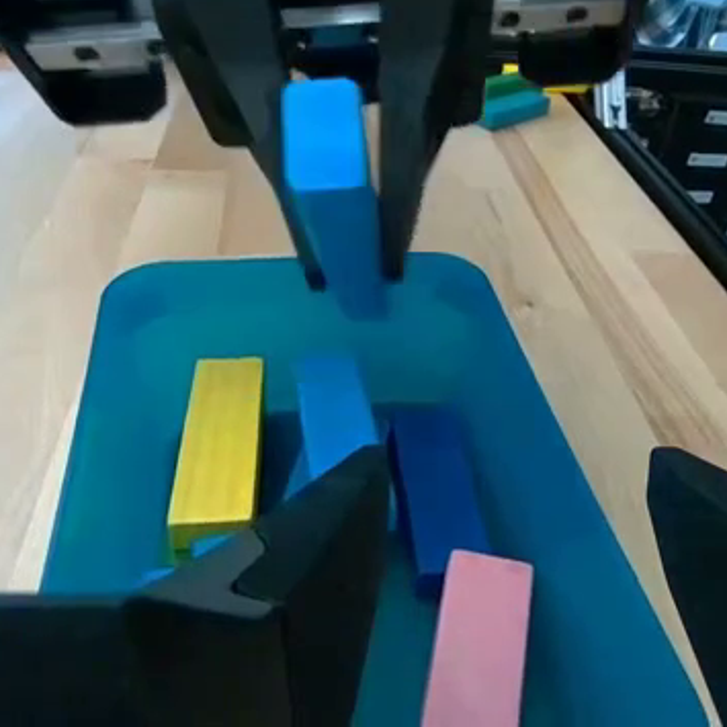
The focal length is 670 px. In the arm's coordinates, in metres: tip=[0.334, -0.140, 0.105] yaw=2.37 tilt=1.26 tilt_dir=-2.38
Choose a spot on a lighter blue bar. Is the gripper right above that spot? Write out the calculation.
Lighter blue bar: at (328, 416)
Going straight down, the gripper lands at: (444, 706)
Offset right in the image ≈ -0.039 m
Offset up in the image ≈ 0.082 m
Image right, in the arm's axes = (cos(yaw), sin(yaw)) = (cos(2.37), sin(2.37)) = (-0.717, 0.697)
Image up, in the arm's axes = (-sin(yaw), cos(yaw)) = (-0.697, -0.717)
Move = offset right * image right + offset up * image up = -0.039 * (-0.717, 0.697) + 0.082 * (-0.697, -0.717) = (-0.029, -0.086) m
New position = tip + move = (0.334, -0.140) + (-0.029, -0.086) = (0.305, -0.226) m
Length of the move = sqrt((-0.029)^2 + (-0.086)^2) = 0.091 m
Lined up (within 0.02 m)? 0.091 >= 0.02, so no
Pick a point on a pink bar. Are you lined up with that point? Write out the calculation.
Pink bar: at (474, 629)
Going straight down, the gripper lands at: (444, 706)
Offset right in the image ≈ 0.008 m
Offset up in the image ≈ 0.019 m
Image right, in the arm's axes = (cos(yaw), sin(yaw)) = (cos(2.37), sin(2.37)) = (-0.717, 0.697)
Image up, in the arm's axes = (-sin(yaw), cos(yaw)) = (-0.697, -0.717)
Move = offset right * image right + offset up * image up = 0.008 * (-0.717, 0.697) + 0.019 * (-0.697, -0.717) = (-0.019, -0.008) m
New position = tip + move = (0.334, -0.140) + (-0.019, -0.008) = (0.315, -0.148) m
Length of the move = sqrt((-0.019)^2 + (-0.008)^2) = 0.021 m
Lined up (within 0.02 m)? 0.021 >= 0.02, so no
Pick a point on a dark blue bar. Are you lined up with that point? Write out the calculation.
Dark blue bar: at (435, 492)
Going straight down, the gripper lands at: (444, 706)
Offset right in the image ≈ -0.002 m
Offset up in the image ≈ 0.076 m
Image right, in the arm's axes = (cos(yaw), sin(yaw)) = (cos(2.37), sin(2.37)) = (-0.717, 0.697)
Image up, in the arm's axes = (-sin(yaw), cos(yaw)) = (-0.697, -0.717)
Move = offset right * image right + offset up * image up = -0.002 * (-0.717, 0.697) + 0.076 * (-0.697, -0.717) = (-0.052, -0.056) m
New position = tip + move = (0.334, -0.140) + (-0.052, -0.056) = (0.282, -0.196) m
Length of the move = sqrt((-0.052)^2 + (-0.056)^2) = 0.076 m
Lined up (within 0.02 m)? 0.076 >= 0.02, so no
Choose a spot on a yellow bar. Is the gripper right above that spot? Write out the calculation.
Yellow bar: at (218, 445)
Going straight down, the gripper lands at: (444, 706)
Offset right in the image ≈ -0.071 m
Offset up in the image ≈ 0.067 m
Image right, in the arm's axes = (cos(yaw), sin(yaw)) = (cos(2.37), sin(2.37)) = (-0.717, 0.697)
Image up, in the arm's axes = (-sin(yaw), cos(yaw)) = (-0.697, -0.717)
Move = offset right * image right + offset up * image up = -0.071 * (-0.717, 0.697) + 0.067 * (-0.697, -0.717) = (0.004, -0.098) m
New position = tip + move = (0.334, -0.140) + (0.004, -0.098) = (0.338, -0.238) m
Length of the move = sqrt(0.004^2 + (-0.098)^2) = 0.098 m
Lined up (within 0.02 m)? 0.098 >= 0.02, so no
